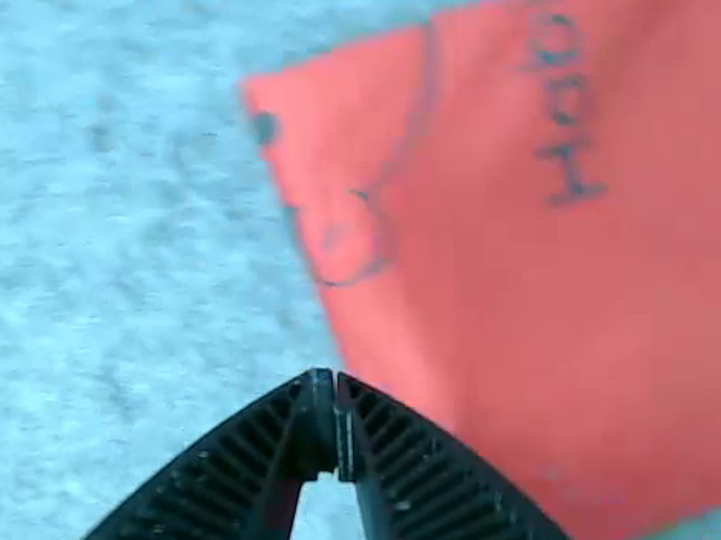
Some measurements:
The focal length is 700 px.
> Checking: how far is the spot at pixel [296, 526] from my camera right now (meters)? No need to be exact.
0.21
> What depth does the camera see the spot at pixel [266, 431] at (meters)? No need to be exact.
0.11
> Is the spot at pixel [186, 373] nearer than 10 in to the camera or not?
Yes.
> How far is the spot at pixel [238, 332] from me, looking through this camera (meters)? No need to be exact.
0.21
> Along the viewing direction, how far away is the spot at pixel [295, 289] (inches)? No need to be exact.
8
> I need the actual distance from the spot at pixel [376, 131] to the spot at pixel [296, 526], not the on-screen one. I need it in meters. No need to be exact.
0.12
